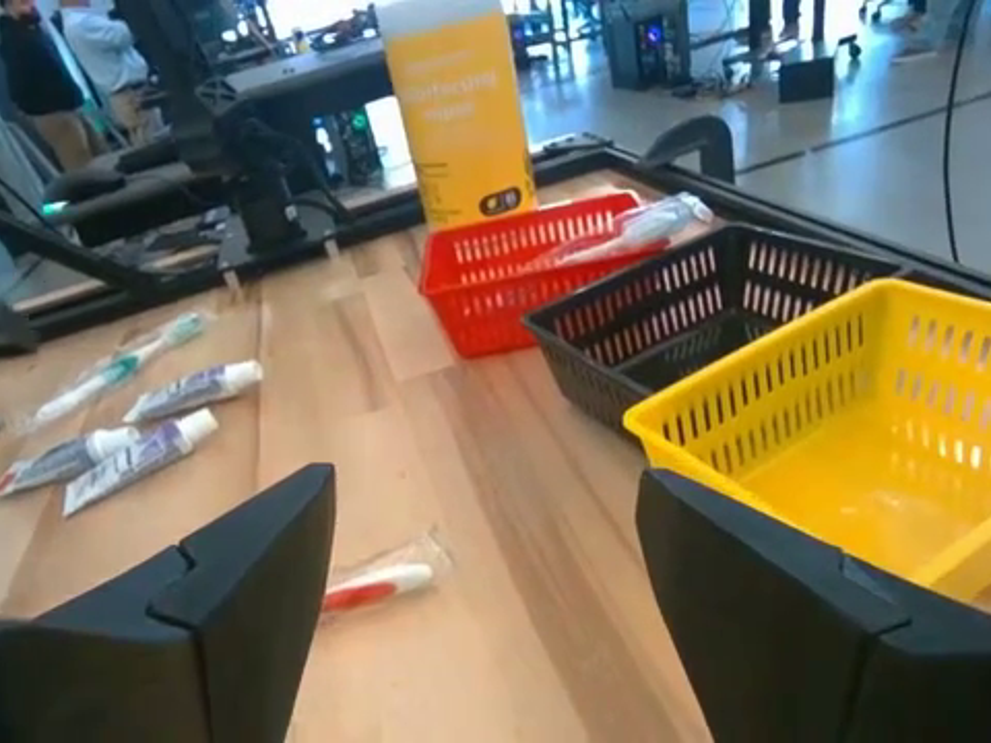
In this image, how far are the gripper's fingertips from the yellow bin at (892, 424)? 0.268 metres
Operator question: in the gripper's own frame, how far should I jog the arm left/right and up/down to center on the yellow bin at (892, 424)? right 0.192 metres, down 0.068 metres
